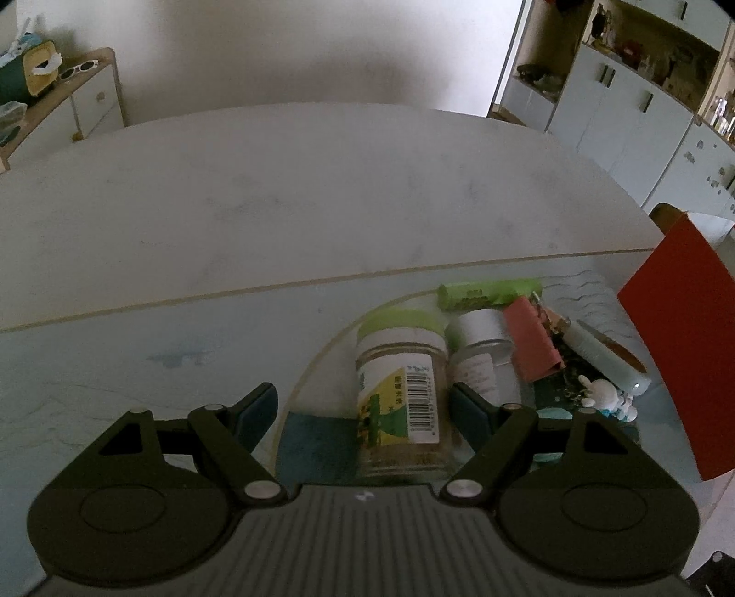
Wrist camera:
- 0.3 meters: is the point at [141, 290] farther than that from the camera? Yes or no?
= no
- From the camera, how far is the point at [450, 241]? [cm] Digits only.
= 24.8
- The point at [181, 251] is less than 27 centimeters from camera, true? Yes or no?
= yes
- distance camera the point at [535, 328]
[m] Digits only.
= 0.196
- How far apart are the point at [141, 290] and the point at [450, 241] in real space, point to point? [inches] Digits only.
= 8.7
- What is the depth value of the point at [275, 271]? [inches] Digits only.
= 8.2
